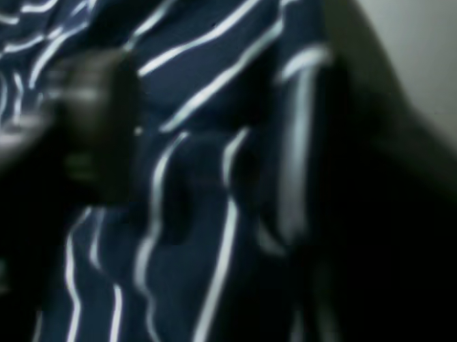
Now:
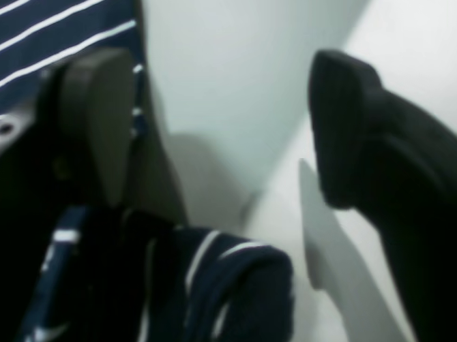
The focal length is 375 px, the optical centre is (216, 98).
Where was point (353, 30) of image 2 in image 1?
out of view
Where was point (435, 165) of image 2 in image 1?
on the gripper
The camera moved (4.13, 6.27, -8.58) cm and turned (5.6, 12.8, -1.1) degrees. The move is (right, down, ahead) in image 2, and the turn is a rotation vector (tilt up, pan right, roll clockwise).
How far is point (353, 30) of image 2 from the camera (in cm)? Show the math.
Same point in image 1: out of view, so can't triangulate
Depth by eye ≈ 16.6 cm
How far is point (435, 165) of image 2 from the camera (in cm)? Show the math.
Same point in image 1: it moves with the camera, so can't triangulate
Depth by eye ≈ 6.5 cm
